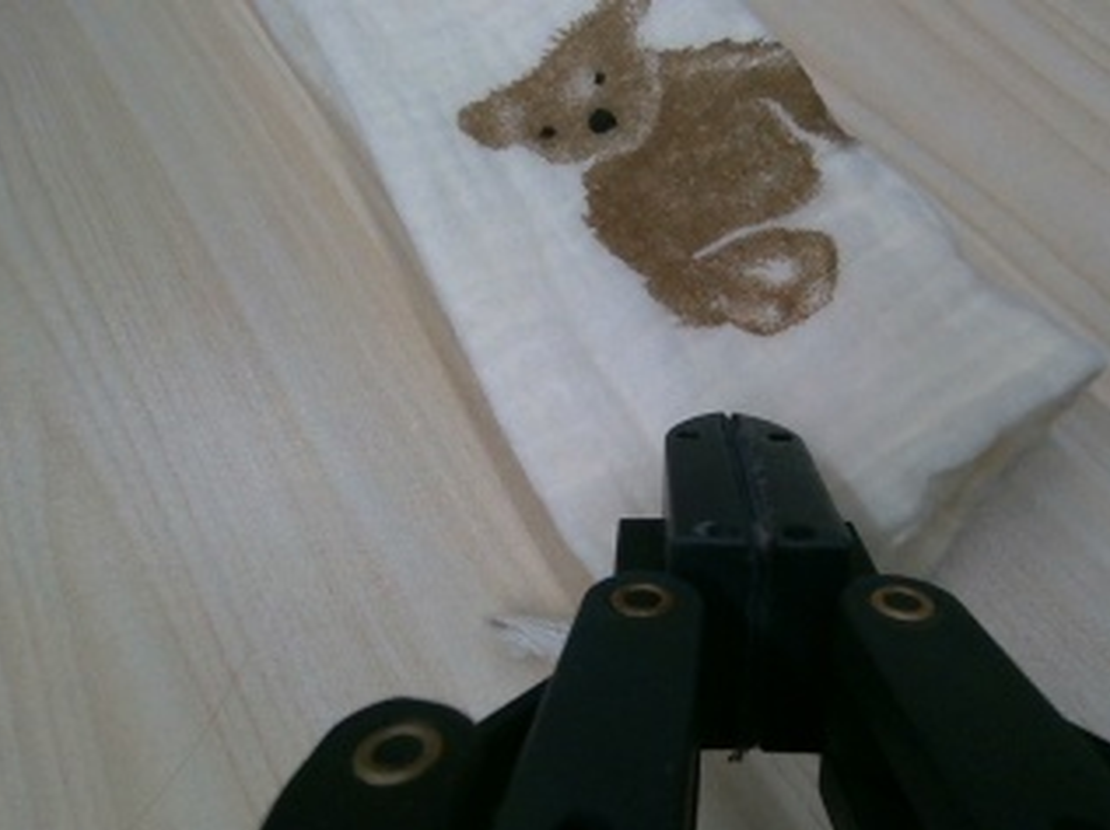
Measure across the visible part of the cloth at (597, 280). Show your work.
Actual size ≈ 7.6 cm
Opposite edges: (486, 394), (800, 74)
Size in the image = √((800 - 486)² + (394 - 74)²) = 448 px
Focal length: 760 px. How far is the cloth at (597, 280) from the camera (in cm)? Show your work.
Distance from the camera = focal length · actual size / size in the image = 760 · 7.6 / 448 = 12.9 cm
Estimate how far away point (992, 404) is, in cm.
9.6
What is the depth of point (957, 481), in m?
0.095
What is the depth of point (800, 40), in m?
0.154
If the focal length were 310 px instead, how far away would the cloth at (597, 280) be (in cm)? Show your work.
Distance from the camera = focal length · actual size / size in the image = 310 · 7.6 / 448 = 5.3 cm
